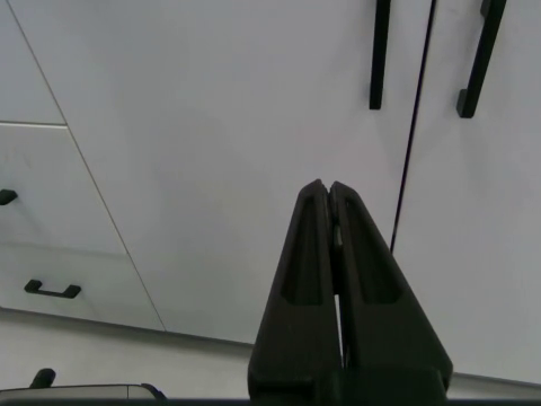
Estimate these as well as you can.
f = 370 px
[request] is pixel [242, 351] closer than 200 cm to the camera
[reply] yes
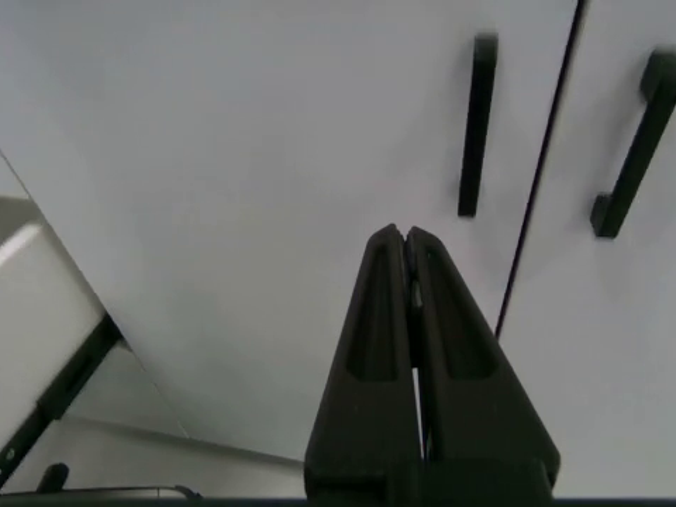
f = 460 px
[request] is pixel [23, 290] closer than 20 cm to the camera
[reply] no
